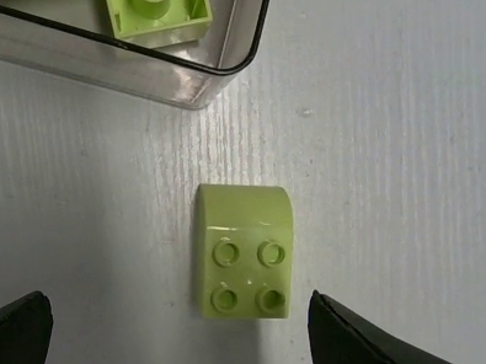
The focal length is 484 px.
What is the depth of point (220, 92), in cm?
18.0
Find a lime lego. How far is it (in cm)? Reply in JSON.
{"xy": [246, 251], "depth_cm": 16.8}
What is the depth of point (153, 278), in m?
0.185
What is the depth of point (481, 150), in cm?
19.6
